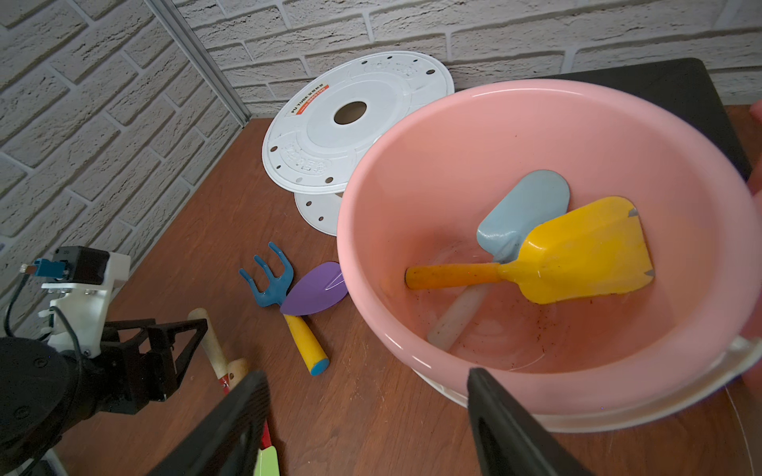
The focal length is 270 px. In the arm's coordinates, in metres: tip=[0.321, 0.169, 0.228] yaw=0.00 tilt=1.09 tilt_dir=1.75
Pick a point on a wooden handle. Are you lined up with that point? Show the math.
Wooden handle: at (437, 276)
Going straight down, the gripper lands at: (441, 413)
Error right in the image ≈ 0.020 m
Error up in the image ≈ 0.105 m
Image right, in the arm's axes = (cos(yaw), sin(yaw)) = (cos(0.00), sin(0.00)) = (1.000, 0.000)
Image up, in the arm's axes = (-sin(yaw), cos(yaw)) = (0.000, 1.000)
Move = error right · image right + error up · image up = 0.020 · (1.000, 0.000) + 0.105 · (0.000, 1.000) = (0.020, 0.105) m
New position = tip + move = (0.321, 0.169) + (0.020, 0.105) = (0.341, 0.274) m
Distance to move = √(0.020² + 0.105²) = 0.107 m
Lined up (within 0.02 m)? 0.107 ≥ 0.02, so no
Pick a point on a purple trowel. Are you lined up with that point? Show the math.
Purple trowel: at (318, 290)
Going straight down, the gripper lands at: (441, 413)
Error right in the image ≈ -0.146 m
Error up in the image ≈ 0.136 m
Image right, in the arm's axes = (cos(yaw), sin(yaw)) = (cos(0.00), sin(0.00)) = (1.000, 0.000)
Image up, in the arm's axes = (-sin(yaw), cos(yaw)) = (0.000, 1.000)
Move = error right · image right + error up · image up = -0.146 · (1.000, 0.000) + 0.136 · (0.000, 1.000) = (-0.146, 0.136) m
New position = tip + move = (0.321, 0.169) + (-0.146, 0.136) = (0.175, 0.305) m
Distance to move = √((-0.146)² + 0.136²) = 0.200 m
Lined up (within 0.02 m)? 0.200 ≥ 0.02, so no
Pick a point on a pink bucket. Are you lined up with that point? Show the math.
Pink bucket: at (482, 121)
Going straight down, the gripper lands at: (441, 413)
Error right in the image ≈ 0.082 m
Error up in the image ≈ 0.197 m
Image right, in the arm's axes = (cos(yaw), sin(yaw)) = (cos(0.00), sin(0.00)) = (1.000, 0.000)
Image up, in the arm's axes = (-sin(yaw), cos(yaw)) = (0.000, 1.000)
Move = error right · image right + error up · image up = 0.082 · (1.000, 0.000) + 0.197 · (0.000, 1.000) = (0.082, 0.197) m
New position = tip + move = (0.321, 0.169) + (0.082, 0.197) = (0.403, 0.366) m
Distance to move = √(0.082² + 0.197²) = 0.213 m
Lined up (within 0.02 m)? 0.213 ≥ 0.02, so no
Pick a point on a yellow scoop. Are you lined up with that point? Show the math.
Yellow scoop: at (583, 255)
Going straight down, the gripper lands at: (441, 413)
Error right in the image ≈ 0.125 m
Error up in the image ≈ 0.084 m
Image right, in the arm's axes = (cos(yaw), sin(yaw)) = (cos(0.00), sin(0.00)) = (1.000, 0.000)
Image up, in the arm's axes = (-sin(yaw), cos(yaw)) = (0.000, 1.000)
Move = error right · image right + error up · image up = 0.125 · (1.000, 0.000) + 0.084 · (0.000, 1.000) = (0.125, 0.084) m
New position = tip + move = (0.321, 0.169) + (0.125, 0.084) = (0.446, 0.253) m
Distance to move = √(0.125² + 0.084²) = 0.151 m
Lined up (within 0.02 m)? 0.151 ≥ 0.02, so no
